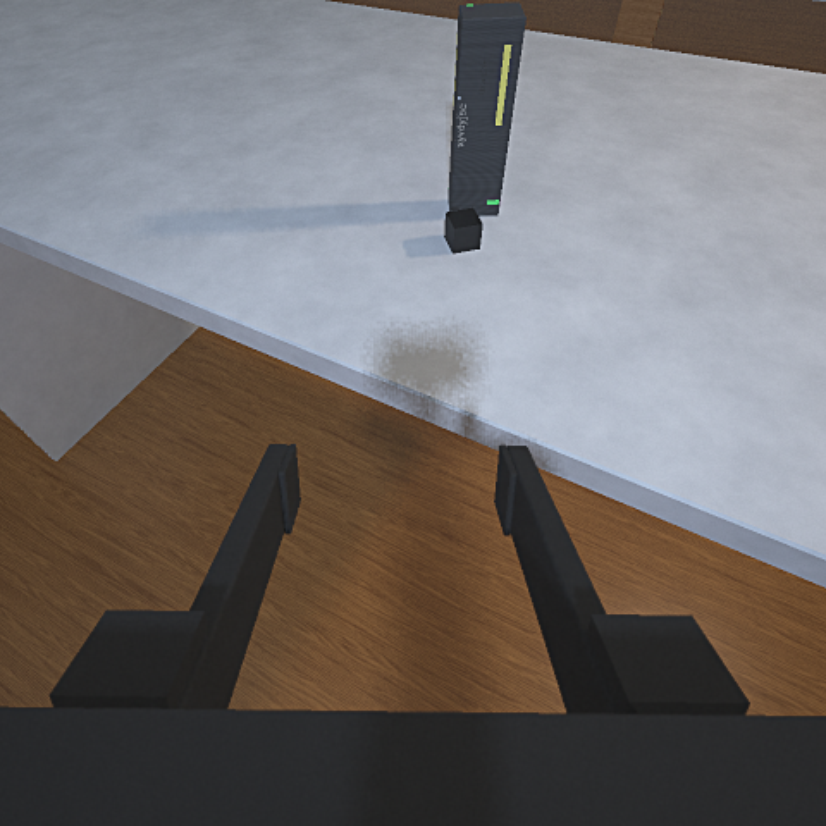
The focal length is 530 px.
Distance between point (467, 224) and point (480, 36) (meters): 0.130
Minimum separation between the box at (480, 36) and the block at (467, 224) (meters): 0.024
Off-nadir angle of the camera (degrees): 37
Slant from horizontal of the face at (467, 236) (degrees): 89
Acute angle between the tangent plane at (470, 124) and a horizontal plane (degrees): 90
